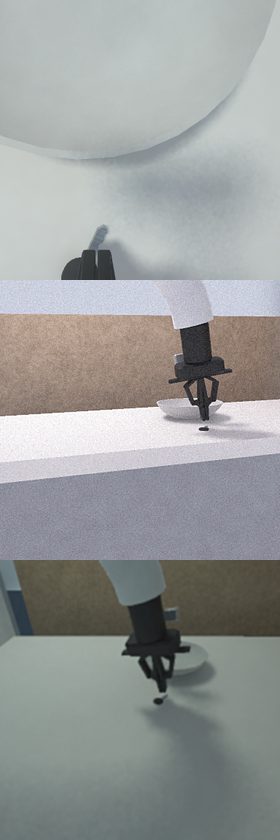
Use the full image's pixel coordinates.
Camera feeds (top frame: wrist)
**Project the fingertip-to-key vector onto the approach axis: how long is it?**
About 0.013 m.

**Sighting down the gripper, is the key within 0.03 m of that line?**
Yes.

